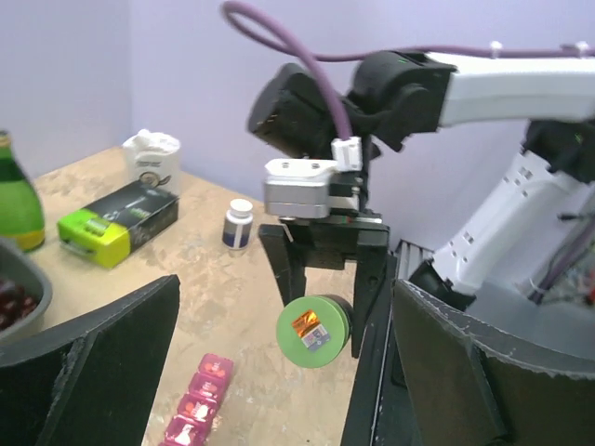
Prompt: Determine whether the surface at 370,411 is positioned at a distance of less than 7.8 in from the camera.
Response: Nope.

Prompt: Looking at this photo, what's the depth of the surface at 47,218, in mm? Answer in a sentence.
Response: Measured from the camera, the surface at 47,218 is 630 mm away.

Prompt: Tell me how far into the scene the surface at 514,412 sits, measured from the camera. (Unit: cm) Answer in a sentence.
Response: The surface at 514,412 appears at a camera distance of 6.1 cm.

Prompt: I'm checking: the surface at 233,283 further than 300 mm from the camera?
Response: Yep.

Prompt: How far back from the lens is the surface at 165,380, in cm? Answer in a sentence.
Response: The range from the camera to the surface at 165,380 is 44.9 cm.

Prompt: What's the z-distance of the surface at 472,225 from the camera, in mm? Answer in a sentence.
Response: The surface at 472,225 lies at roughly 478 mm from the camera.

